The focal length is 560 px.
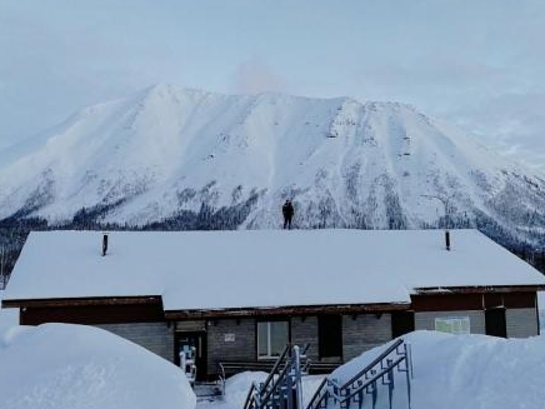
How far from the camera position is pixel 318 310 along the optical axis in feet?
72.4

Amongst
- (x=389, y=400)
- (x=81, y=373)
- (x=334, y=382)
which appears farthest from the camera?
(x=334, y=382)

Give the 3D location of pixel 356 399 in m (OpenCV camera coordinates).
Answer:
(1.69, 3.92, 11.40)

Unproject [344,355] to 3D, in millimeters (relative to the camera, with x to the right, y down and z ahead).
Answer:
(2931, 6187, 23150)

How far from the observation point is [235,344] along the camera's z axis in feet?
73.1

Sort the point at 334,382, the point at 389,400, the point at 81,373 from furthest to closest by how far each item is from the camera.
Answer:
1. the point at 334,382
2. the point at 389,400
3. the point at 81,373

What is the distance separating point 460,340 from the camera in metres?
9.93

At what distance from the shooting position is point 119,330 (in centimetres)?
2141

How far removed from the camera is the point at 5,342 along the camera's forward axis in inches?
411

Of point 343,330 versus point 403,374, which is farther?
point 343,330

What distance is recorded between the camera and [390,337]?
23750 millimetres

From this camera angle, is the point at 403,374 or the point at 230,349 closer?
the point at 403,374

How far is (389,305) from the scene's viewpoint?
73.8 ft

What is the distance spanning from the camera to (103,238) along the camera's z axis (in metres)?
25.2

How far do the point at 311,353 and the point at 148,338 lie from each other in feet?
21.7

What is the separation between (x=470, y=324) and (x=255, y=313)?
9.88 metres

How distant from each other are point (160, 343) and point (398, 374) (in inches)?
530

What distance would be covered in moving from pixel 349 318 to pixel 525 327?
8.45 meters

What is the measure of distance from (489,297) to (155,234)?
15.6 metres

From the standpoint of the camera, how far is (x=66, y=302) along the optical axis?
20.9 meters

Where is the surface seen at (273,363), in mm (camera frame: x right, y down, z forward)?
(17, 6281, 22344)

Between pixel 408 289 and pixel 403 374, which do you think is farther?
pixel 408 289

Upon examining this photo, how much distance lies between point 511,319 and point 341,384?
16.2 m
